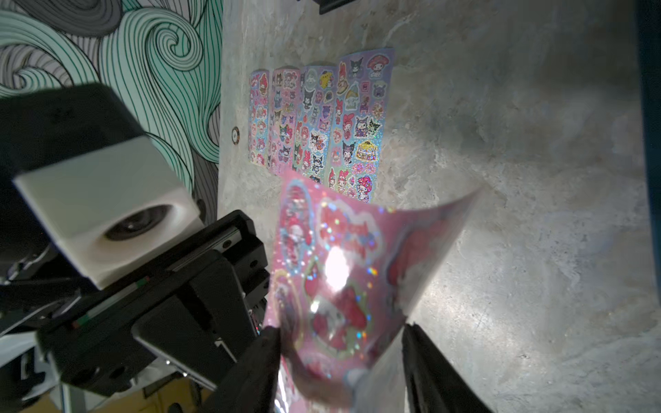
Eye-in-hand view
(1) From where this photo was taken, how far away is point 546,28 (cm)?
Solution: 16.5 centimeters or so.
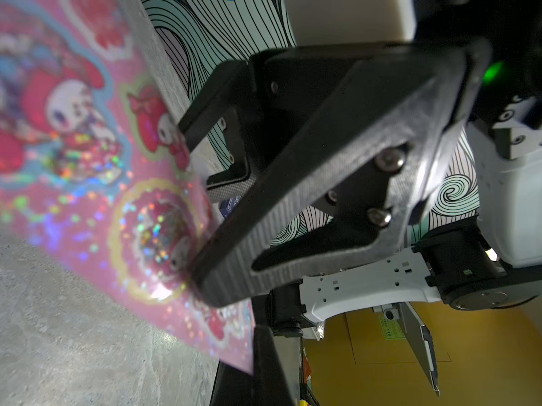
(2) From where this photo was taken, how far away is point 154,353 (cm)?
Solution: 25.6 centimeters or so.
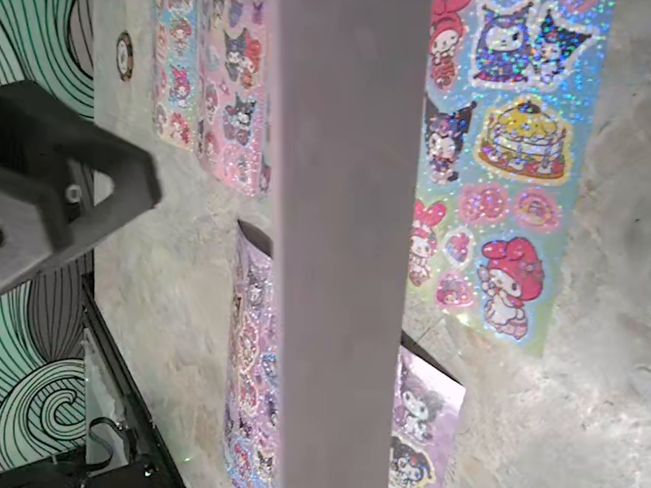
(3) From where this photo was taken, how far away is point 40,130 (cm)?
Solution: 18.3 centimeters or so.
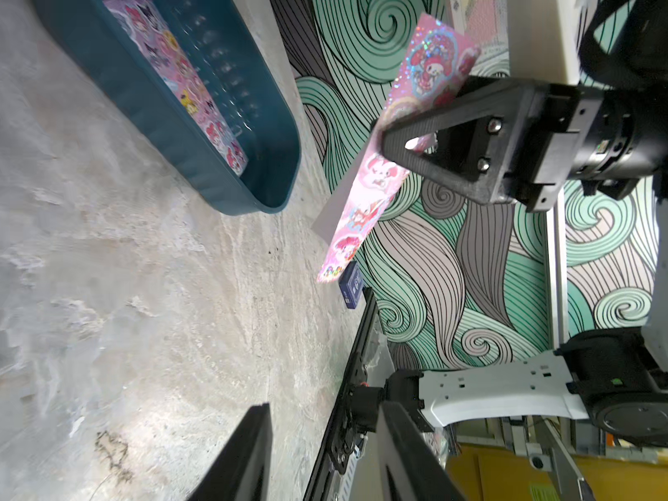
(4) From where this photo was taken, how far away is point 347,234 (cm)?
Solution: 22.0 centimeters or so.
